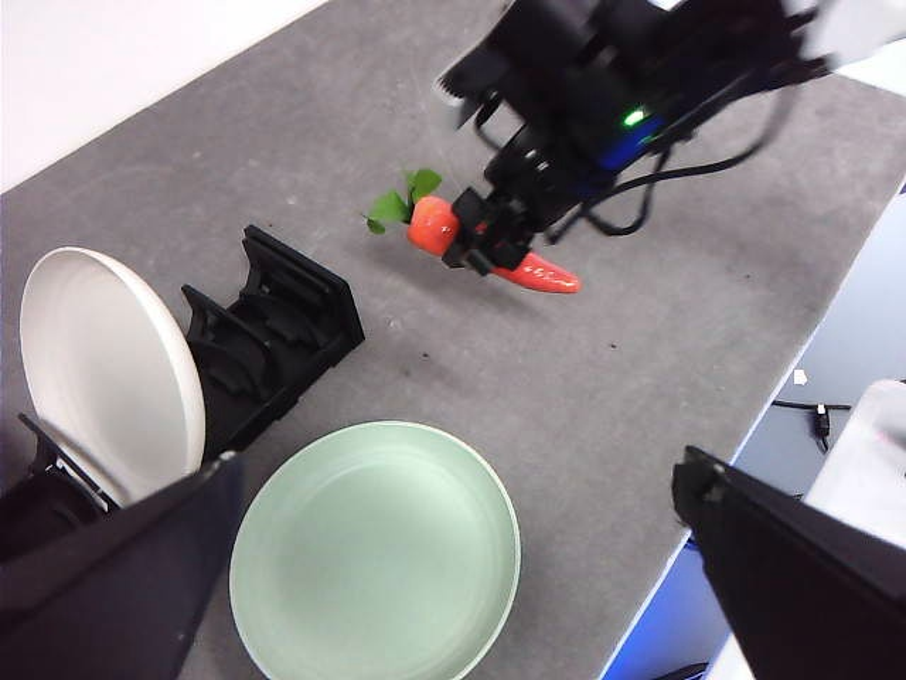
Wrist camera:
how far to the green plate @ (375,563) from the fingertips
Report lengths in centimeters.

35.9 centimeters

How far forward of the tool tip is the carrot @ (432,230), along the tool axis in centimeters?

37.3 centimeters

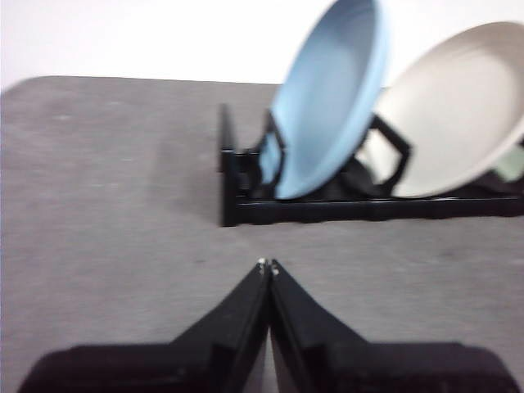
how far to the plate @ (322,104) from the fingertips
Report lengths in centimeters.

27.7 centimeters

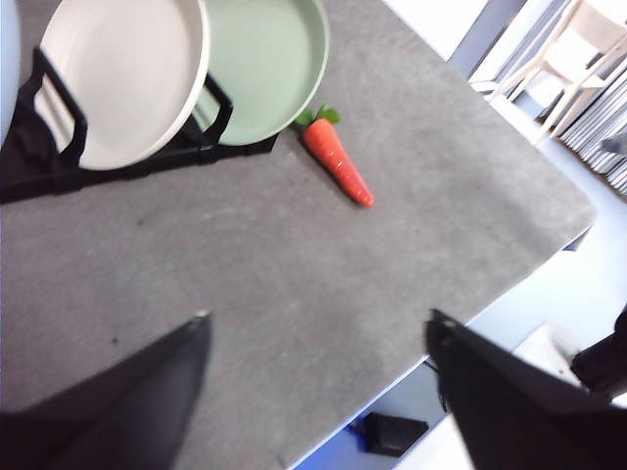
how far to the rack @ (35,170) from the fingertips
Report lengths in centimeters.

37.5 centimeters

